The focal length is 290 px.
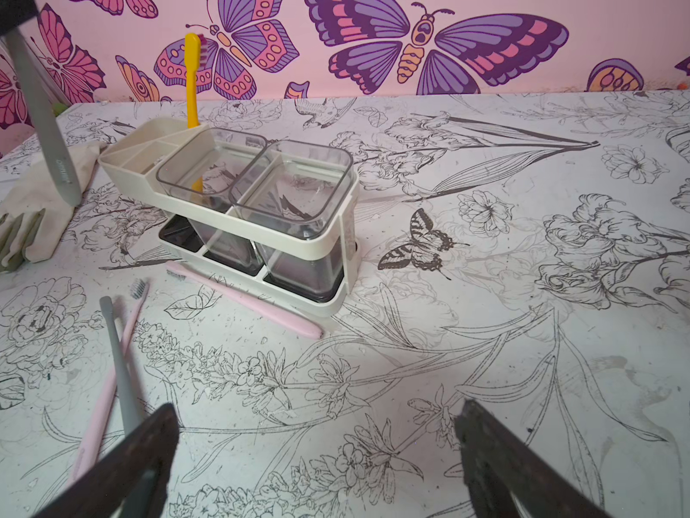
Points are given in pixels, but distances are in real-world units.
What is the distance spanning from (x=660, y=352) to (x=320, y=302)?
0.255 m

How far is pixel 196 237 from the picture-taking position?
0.316m

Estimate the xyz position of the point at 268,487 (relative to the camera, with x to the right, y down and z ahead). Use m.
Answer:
(-0.052, 0.144, 0.195)

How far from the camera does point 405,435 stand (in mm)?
211

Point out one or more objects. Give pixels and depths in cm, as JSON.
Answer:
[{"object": "grey handle", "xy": [45, 130], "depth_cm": 15.8}, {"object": "pink toothbrush", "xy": [245, 299], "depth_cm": 26.9}, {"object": "yellow toothbrush", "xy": [192, 76], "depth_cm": 23.1}]

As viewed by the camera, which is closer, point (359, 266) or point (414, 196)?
point (359, 266)

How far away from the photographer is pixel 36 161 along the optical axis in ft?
1.498

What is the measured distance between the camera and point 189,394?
0.231 metres

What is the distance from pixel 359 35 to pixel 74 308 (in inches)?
20.81

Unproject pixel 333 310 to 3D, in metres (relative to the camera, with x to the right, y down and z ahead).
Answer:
(-0.012, 0.043, 0.263)

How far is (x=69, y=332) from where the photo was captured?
0.879 ft

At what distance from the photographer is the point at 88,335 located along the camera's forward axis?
10.41 inches

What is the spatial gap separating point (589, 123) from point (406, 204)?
0.274 metres

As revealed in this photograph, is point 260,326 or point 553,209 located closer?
point 260,326

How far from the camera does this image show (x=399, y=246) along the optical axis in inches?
12.13

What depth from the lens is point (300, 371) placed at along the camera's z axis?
23.9 cm

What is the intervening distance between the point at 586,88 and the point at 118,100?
902mm

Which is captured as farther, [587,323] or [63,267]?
[63,267]
